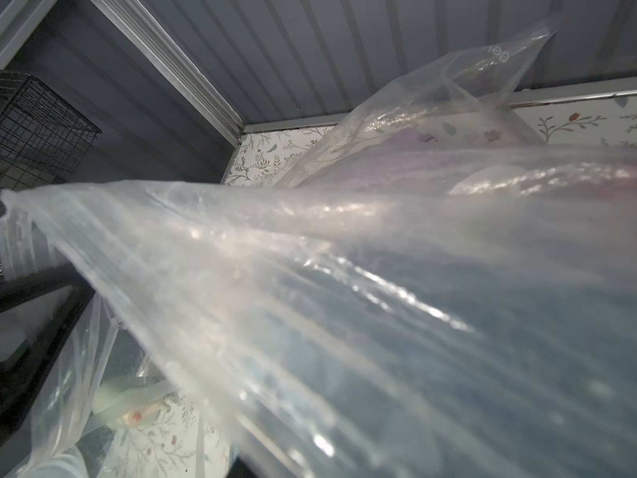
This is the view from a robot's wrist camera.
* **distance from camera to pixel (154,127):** 511 mm
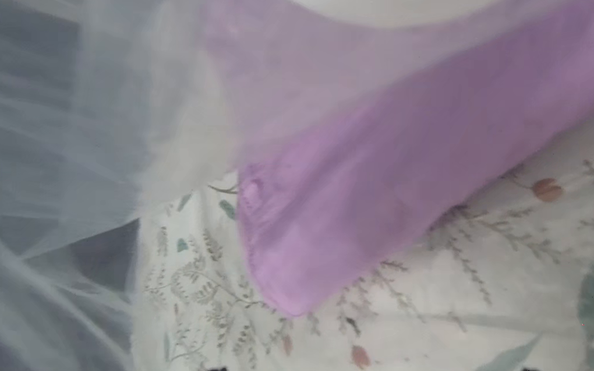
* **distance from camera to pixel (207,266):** 311 mm
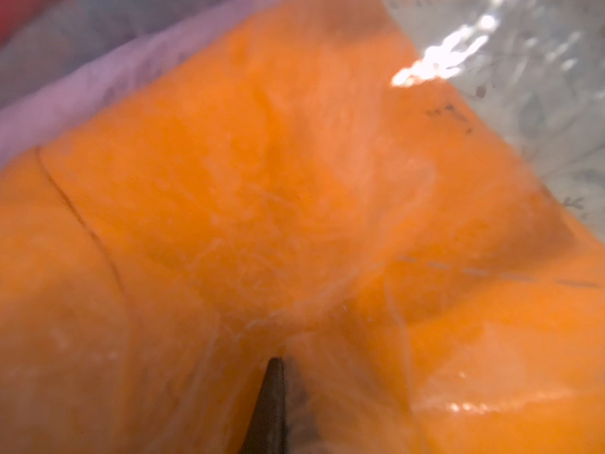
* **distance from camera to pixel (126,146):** 94 mm
